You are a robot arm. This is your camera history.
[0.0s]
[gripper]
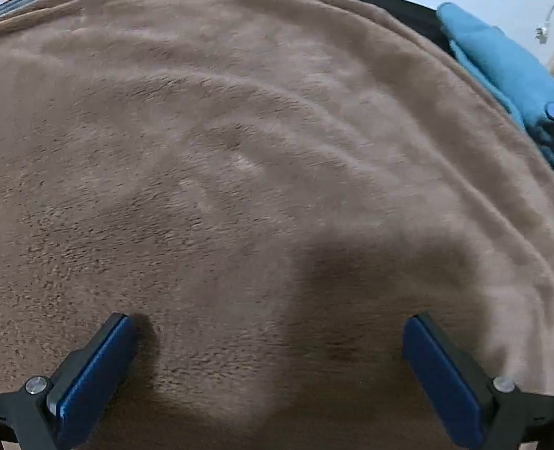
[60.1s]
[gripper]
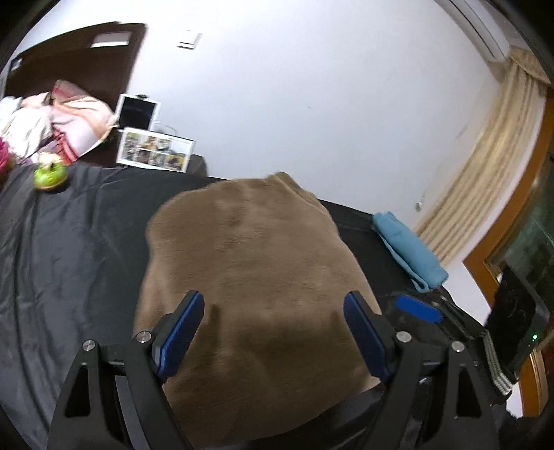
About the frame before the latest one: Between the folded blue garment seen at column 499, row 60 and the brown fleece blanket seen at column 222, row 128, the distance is 15.5 inches.
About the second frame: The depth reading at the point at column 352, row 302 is 4.0 inches.
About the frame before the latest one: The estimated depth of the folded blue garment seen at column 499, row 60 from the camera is 12.1 inches.
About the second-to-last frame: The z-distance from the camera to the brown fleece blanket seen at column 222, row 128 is 6.6 inches.
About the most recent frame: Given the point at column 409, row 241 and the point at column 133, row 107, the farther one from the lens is the point at column 133, row 107.
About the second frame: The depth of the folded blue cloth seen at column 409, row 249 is 20.0 inches.
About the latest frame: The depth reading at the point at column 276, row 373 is 4.6 inches.
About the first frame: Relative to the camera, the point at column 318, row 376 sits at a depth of 4.5 inches.
